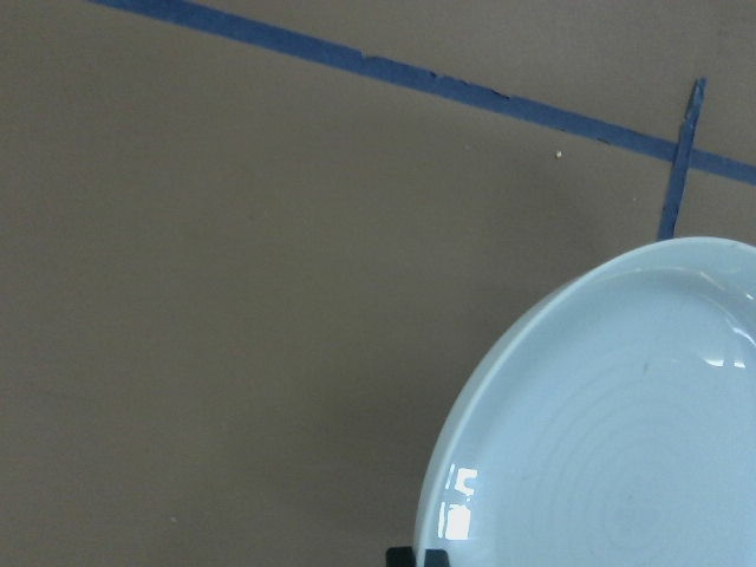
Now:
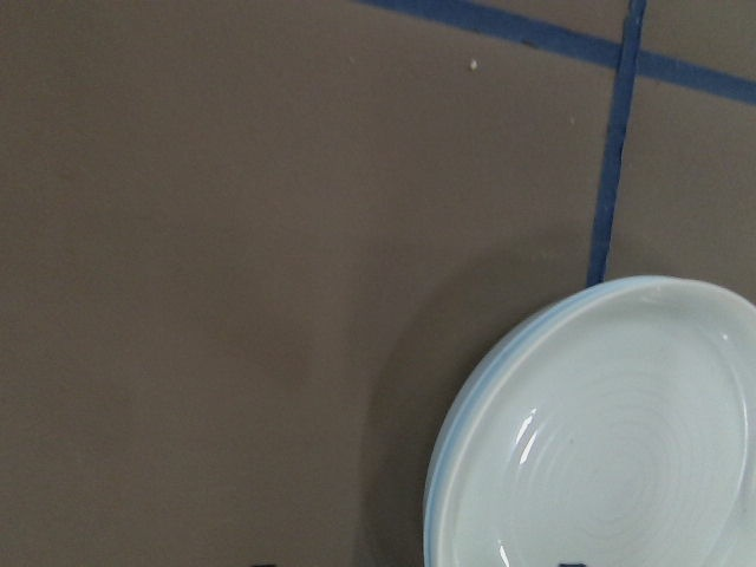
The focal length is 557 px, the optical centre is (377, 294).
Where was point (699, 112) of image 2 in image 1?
[742, 200]
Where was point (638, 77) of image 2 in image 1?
[690, 169]
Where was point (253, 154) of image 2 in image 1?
[390, 213]
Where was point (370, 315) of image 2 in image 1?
[465, 345]
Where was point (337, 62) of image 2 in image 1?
[456, 149]
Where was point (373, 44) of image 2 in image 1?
[484, 137]
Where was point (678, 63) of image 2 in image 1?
[725, 159]
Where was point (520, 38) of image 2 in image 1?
[596, 136]
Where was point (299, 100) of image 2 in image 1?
[426, 176]
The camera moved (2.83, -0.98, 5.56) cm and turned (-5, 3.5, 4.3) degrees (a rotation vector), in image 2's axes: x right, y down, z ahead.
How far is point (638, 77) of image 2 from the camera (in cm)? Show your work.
In image 1: (690, 169)
Lens distortion: small
With the camera's turn undone = (690, 169) rotated by (5, -3.5, -4.3) degrees = (642, 100)
Shift in y = 100 - 77 = 23 px
Pixels from centre = 100 - 294 = -194 px
Depth = (focal length × move down - pixels from centre × move ahead) / shift = (557 × (-0.98) - (-194) × 5.56) / 23 = (-545.86 - (-1078.64)) / 23 = 532.78 / 23 = 23.2 cm
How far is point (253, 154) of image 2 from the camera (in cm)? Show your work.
In image 1: (390, 213)
Lens distortion: small
With the camera's turn undone = (390, 213) rotated by (5, -3.5, -4.3) degrees = (348, 163)
Shift in x = 348 - 253 = 95 px
Pixels from centre = 348 - 377 = -29 px
Depth = (focal length × move right - pixels from centre × move ahead) / shift = (557 × 2.83 - (-29) × 5.56) / 95 = (1576.31 - (-161.24)) / 95 = 1737.55 / 95 = 18.3 cm
